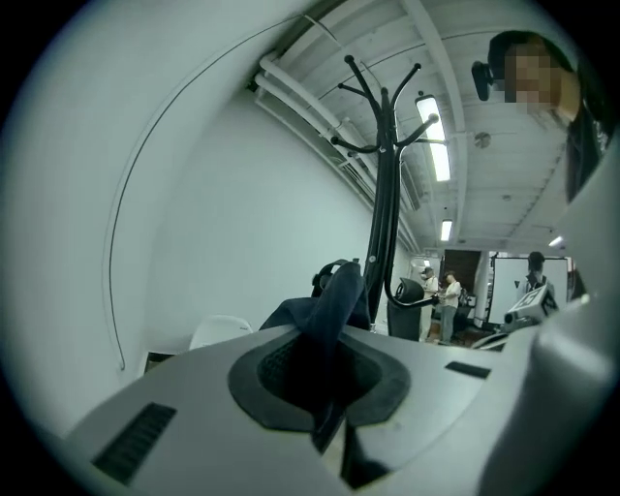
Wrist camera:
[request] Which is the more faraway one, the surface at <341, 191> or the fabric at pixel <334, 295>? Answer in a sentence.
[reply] The surface at <341, 191> sits farther back.
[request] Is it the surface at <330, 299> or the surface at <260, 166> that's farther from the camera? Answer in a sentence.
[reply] The surface at <260, 166> is deeper.
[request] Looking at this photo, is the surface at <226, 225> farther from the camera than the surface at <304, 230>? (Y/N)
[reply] N
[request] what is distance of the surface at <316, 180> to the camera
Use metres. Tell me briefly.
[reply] Roughly 1.71 m.
